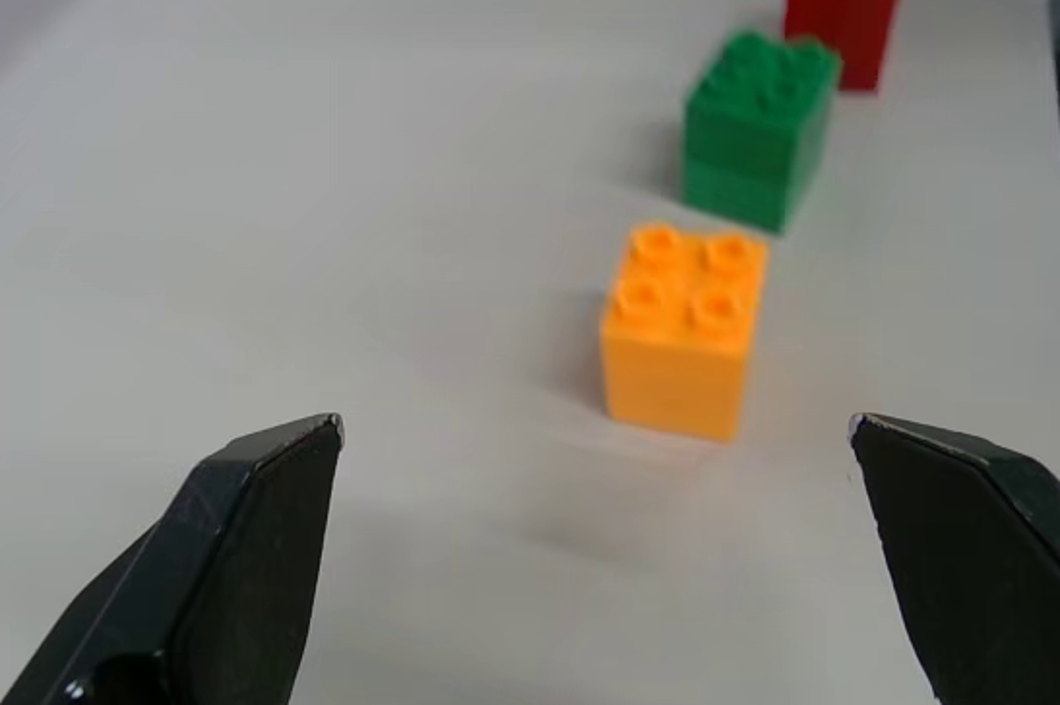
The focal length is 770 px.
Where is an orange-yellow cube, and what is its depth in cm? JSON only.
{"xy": [681, 312], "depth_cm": 15.5}
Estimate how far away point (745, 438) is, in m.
0.17
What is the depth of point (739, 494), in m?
0.17
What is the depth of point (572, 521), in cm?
16.7
